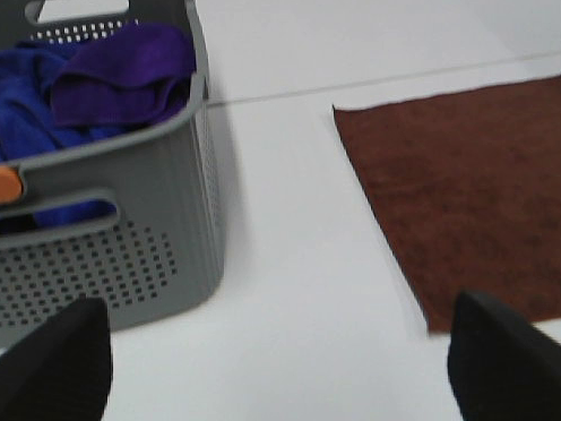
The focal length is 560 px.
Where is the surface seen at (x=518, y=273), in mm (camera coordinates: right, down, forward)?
(207, 54, 493)

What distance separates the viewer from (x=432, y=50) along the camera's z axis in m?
0.791

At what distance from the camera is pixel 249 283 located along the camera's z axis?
510 millimetres

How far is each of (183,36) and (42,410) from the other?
53.8 centimetres

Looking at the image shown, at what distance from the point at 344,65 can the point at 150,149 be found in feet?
1.615

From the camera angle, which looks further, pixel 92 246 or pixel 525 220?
pixel 525 220

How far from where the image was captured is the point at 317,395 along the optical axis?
429 mm

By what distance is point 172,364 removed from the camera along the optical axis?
1.496 ft

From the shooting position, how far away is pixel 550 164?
0.587 m

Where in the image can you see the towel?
(506, 196)

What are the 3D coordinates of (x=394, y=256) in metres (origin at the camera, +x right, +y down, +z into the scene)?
(0.105, 0.042, 0.521)

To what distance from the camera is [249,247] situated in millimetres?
541

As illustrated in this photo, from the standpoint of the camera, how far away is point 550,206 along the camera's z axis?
1.789 feet

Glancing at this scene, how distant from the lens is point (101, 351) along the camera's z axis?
115 mm

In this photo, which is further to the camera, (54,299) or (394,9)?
(394,9)

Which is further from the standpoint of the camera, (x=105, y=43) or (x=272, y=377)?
(x=105, y=43)

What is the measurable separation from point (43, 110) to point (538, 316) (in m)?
0.478

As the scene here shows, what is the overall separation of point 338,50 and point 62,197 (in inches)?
21.95
